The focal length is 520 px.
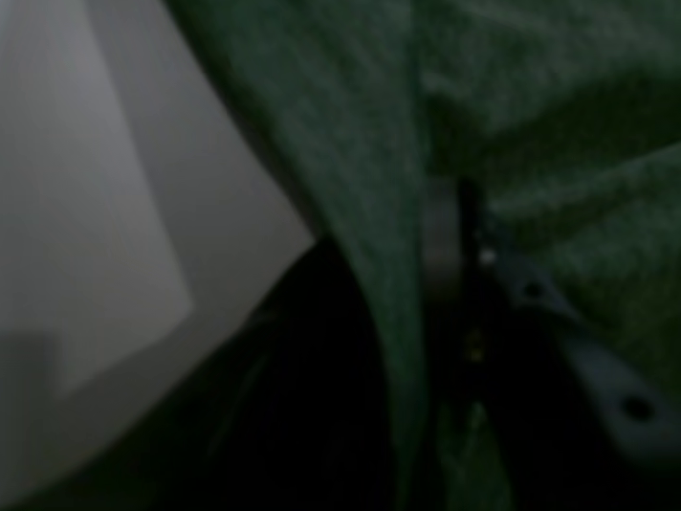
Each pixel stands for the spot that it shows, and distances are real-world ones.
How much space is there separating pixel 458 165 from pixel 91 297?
0.281 ft

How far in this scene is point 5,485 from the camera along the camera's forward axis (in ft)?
0.382

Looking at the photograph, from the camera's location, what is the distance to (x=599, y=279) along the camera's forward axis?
112mm

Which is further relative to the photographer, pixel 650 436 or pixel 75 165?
pixel 75 165

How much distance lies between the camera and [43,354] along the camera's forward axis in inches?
4.58

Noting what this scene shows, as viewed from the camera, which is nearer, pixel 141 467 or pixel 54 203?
pixel 141 467

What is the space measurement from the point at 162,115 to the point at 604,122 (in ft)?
0.352

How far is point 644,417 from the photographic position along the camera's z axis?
0.193 feet

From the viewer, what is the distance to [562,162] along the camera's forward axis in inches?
4.92

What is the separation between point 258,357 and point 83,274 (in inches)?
2.41

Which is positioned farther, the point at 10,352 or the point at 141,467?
the point at 10,352

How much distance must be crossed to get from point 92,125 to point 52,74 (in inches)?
0.50

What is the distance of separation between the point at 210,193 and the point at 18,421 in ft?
0.194

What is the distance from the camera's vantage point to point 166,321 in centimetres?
11.9

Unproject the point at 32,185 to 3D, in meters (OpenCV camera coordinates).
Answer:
(-0.062, -0.015, 0.116)

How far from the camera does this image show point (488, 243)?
96 mm

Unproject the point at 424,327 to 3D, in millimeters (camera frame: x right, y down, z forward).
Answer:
(16, 14, 98)

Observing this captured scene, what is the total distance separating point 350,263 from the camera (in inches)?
3.87

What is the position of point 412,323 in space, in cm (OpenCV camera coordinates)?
(1.4, 1.3, 9.7)

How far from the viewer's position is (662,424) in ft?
0.182

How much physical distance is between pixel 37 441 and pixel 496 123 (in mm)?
121
